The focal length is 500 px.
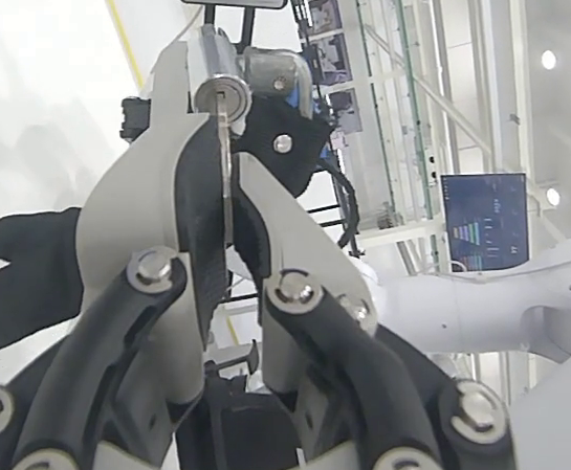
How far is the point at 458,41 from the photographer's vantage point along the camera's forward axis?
5511 millimetres

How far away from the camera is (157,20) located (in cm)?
346.2

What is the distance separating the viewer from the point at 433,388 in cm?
8.5

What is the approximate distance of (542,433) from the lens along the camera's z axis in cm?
41.0

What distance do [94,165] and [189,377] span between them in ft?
1.504

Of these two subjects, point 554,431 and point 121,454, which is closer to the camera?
point 121,454

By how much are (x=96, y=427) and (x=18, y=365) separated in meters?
0.328

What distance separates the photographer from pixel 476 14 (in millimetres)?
5067

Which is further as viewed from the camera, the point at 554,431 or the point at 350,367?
the point at 554,431

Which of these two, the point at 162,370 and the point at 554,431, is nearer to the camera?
the point at 162,370

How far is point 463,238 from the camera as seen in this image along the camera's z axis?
4253 mm

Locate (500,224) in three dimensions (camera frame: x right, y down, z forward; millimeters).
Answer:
(1692, -96, 4201)

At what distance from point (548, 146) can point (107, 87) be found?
5.803 meters

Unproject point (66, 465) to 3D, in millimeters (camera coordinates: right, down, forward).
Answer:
(-27, 29, 64)

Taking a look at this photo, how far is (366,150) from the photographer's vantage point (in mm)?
6212

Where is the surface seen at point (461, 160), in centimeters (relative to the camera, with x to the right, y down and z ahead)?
(206.0, -88.1, 607.3)

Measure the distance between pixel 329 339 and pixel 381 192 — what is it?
20.903ft

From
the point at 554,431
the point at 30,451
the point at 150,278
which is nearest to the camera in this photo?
the point at 30,451

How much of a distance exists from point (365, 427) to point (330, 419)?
1.4cm

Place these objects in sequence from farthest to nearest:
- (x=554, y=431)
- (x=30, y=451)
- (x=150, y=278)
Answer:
(x=554, y=431) → (x=150, y=278) → (x=30, y=451)

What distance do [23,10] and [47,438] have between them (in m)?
0.463

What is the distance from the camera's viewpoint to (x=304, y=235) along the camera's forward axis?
0.108m

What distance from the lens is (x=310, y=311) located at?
90 millimetres
